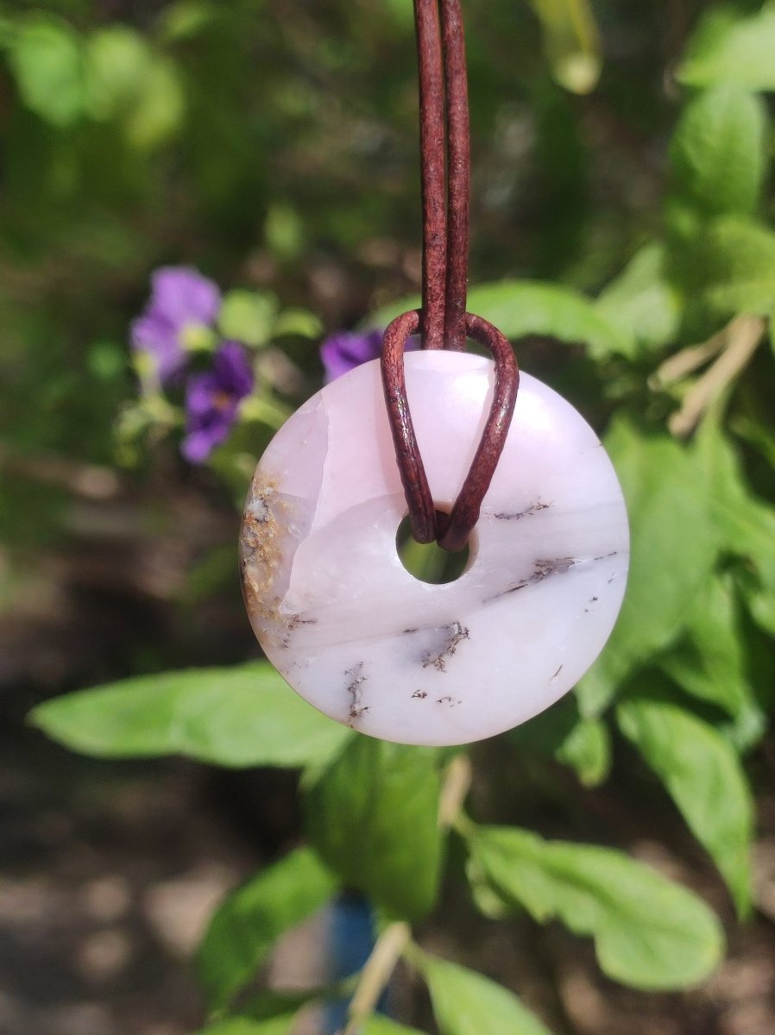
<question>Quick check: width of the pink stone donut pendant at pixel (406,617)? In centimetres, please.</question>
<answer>Probably around 4.1 cm.</answer>
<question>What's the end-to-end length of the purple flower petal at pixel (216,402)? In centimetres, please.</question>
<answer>Somewhere around 1.9 cm.</answer>
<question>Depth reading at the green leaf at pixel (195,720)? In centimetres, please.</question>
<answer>The camera is 20.2 cm from the green leaf at pixel (195,720).</answer>
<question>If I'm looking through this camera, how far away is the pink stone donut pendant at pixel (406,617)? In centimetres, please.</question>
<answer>That's 14.8 cm.</answer>
